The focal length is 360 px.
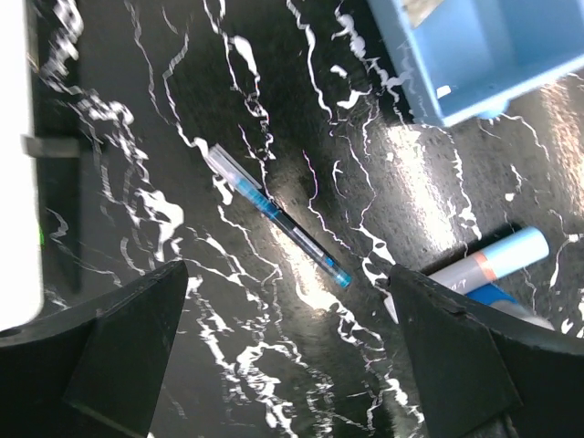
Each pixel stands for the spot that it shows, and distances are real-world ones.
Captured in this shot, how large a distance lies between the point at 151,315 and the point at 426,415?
3.61 inches

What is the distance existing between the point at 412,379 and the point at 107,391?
0.891 feet

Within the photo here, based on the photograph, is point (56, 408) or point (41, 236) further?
point (41, 236)

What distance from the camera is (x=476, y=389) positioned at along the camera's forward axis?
0.266ft

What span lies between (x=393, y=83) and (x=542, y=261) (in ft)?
0.565

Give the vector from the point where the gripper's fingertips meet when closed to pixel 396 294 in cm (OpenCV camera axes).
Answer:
(4.3, 1.0, -0.6)

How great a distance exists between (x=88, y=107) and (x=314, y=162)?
0.560ft

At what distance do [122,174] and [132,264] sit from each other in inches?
2.86

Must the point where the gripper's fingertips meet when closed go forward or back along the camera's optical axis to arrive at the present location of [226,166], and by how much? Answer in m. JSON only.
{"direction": "forward", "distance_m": 0.106}

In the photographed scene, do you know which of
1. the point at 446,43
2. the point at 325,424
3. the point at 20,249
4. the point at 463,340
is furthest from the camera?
the point at 325,424

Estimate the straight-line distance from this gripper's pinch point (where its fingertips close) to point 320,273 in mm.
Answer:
132

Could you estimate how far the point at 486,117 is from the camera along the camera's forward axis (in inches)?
8.09

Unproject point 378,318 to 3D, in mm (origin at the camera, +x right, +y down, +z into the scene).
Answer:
(68, 77, 284)

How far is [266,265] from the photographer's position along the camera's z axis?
0.279 meters

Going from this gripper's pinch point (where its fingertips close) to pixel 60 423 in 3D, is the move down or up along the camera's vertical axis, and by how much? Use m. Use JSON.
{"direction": "down", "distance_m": 0.022}

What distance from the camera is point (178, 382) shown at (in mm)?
314

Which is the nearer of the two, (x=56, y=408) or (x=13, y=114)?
(x=56, y=408)

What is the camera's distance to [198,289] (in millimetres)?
289

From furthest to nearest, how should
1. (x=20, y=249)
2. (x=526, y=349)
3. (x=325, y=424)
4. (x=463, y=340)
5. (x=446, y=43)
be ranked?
(x=325, y=424)
(x=20, y=249)
(x=446, y=43)
(x=463, y=340)
(x=526, y=349)

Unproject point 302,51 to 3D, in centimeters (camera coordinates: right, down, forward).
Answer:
(0.6, -11.5, 23.8)

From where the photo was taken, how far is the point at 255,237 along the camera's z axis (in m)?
0.274

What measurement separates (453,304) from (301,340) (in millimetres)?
214

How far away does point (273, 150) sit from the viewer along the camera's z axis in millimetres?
256

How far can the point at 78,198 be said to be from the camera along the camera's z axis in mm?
277

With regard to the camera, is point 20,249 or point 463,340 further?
point 20,249

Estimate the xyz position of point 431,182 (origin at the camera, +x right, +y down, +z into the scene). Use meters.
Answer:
(0.099, -0.028, 0.254)

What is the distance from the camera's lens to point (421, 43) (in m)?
0.226
